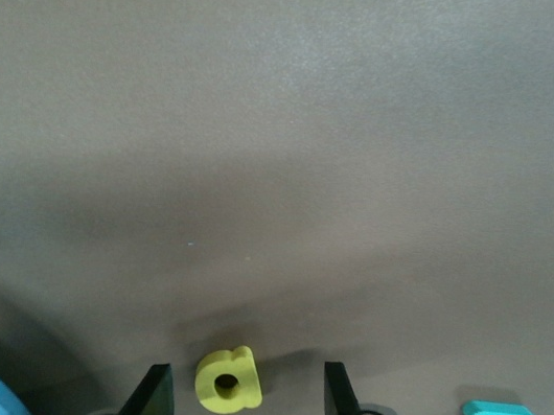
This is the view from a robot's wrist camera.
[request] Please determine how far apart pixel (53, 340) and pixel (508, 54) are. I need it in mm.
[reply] 200 mm
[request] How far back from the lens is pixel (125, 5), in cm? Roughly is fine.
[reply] 13 cm
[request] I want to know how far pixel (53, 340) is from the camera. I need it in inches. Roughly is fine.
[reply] 6 in
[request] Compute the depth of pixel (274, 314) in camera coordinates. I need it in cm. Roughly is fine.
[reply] 16 cm
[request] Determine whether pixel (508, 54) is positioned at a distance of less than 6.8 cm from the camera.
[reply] no
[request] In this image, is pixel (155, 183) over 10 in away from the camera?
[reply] no
